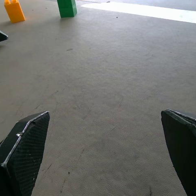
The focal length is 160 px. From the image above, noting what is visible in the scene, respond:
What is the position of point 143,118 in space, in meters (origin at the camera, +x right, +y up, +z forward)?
(0.039, -0.018, 0.141)

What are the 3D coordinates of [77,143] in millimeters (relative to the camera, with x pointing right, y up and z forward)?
(-17, -36, 129)

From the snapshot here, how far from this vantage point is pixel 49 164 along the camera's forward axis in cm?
11.8

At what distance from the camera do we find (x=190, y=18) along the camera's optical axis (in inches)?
11.04

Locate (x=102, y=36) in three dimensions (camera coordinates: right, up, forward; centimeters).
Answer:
(0.7, 10.1, 26.4)

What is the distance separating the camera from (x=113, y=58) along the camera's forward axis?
21.3 cm

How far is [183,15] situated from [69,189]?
0.329m

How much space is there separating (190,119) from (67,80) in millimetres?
141

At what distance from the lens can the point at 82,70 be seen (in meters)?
0.201

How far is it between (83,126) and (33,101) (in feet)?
0.217

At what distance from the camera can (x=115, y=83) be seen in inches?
6.96

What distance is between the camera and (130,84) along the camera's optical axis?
0.174m

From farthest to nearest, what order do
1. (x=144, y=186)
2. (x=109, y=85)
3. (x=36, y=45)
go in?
(x=36, y=45) > (x=109, y=85) > (x=144, y=186)

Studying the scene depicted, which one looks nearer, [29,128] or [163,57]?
[29,128]

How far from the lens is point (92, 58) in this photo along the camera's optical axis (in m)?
0.219

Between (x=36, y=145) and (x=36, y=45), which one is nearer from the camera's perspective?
(x=36, y=145)

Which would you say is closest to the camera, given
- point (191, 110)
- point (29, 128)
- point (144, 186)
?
point (29, 128)

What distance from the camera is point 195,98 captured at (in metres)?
0.150

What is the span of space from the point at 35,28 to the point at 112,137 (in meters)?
0.296

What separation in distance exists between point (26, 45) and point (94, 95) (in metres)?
0.179

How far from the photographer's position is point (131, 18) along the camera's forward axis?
1.009ft

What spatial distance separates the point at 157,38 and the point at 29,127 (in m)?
0.229

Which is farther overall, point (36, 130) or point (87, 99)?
point (87, 99)
